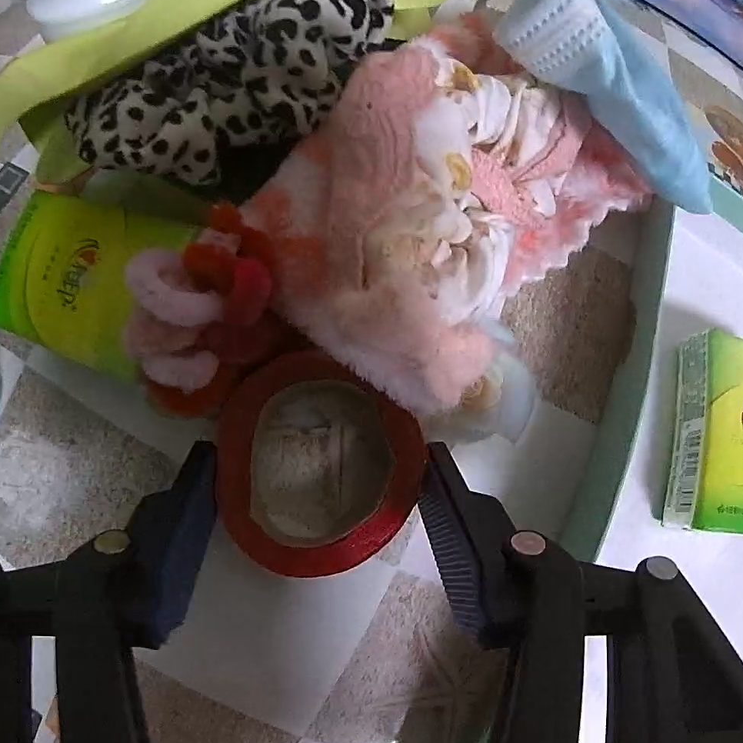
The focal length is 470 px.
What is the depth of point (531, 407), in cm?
12.9
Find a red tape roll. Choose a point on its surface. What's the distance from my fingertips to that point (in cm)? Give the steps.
Where the fingertips would meet: pixel (317, 457), depth ≈ 12.9 cm
Red tape roll: pixel (303, 367), depth ≈ 11.8 cm
Forward = object depth − fingertip depth = 11.8 − 12.9 = -1.1 cm
Right of the fingertips ≈ -0.4 cm
Down from the fingertips ≈ -2.7 cm
Straight-line distance = √(forward² + right² + down²) = √((-1.1)² + (-0.4)² + (-2.7)²) = 2.9 cm
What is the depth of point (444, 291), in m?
0.083
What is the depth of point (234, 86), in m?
0.104
